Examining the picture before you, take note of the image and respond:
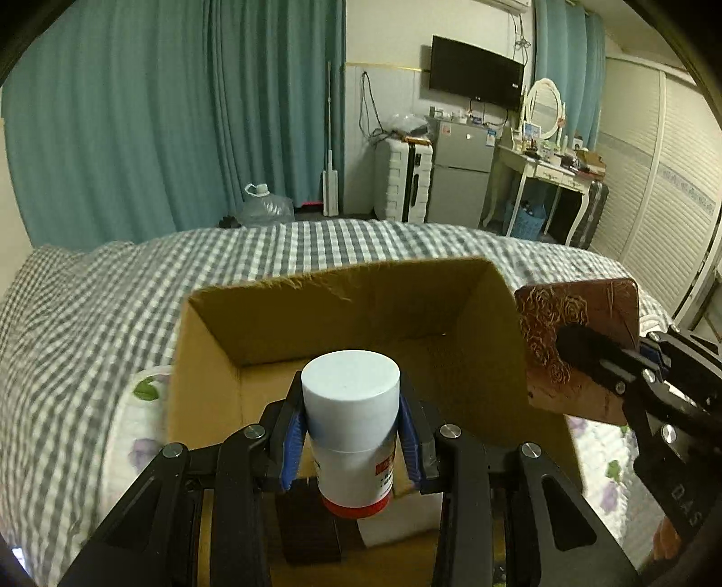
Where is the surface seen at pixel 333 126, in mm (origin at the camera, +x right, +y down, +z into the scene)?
(-114, -1274, 1643)

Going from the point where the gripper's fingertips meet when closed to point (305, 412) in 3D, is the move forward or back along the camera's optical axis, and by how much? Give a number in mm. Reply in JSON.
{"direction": "back", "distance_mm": 37}

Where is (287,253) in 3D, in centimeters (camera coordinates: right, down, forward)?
(-8.1, -7.3, 35.3)

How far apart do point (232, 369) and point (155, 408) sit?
0.292 feet

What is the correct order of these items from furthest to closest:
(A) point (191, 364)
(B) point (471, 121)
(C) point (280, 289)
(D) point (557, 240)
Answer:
(D) point (557, 240) > (B) point (471, 121) > (C) point (280, 289) > (A) point (191, 364)

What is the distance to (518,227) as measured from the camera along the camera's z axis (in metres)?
1.657

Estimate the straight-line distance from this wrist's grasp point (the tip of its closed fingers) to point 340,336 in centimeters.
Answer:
10.1

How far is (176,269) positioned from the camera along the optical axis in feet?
1.080

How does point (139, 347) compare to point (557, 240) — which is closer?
point (139, 347)

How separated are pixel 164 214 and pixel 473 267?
142.1 cm

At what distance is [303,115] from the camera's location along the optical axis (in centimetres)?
159.3

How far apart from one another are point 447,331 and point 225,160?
6.735 feet

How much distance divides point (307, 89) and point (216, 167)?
2.791 feet

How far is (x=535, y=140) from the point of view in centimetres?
140.3

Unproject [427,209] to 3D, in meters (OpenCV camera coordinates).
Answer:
(0.502, -0.640, 1.671)

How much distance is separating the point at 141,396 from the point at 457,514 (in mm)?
268

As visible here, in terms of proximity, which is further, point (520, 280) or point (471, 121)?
point (471, 121)

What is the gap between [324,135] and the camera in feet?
5.571

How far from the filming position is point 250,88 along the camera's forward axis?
1377 mm

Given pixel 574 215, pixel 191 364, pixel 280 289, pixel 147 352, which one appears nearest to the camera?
pixel 191 364

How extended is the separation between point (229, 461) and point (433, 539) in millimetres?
178

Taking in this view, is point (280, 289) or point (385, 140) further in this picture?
point (385, 140)

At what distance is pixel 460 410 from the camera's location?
0.222 metres

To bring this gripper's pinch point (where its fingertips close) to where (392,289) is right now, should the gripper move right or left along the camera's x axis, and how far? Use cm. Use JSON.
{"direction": "right", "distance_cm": 3.1}

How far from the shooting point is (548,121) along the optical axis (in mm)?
1355

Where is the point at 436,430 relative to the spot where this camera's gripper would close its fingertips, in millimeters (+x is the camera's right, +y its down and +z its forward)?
(28, 4, -52)

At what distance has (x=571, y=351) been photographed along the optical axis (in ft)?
0.299
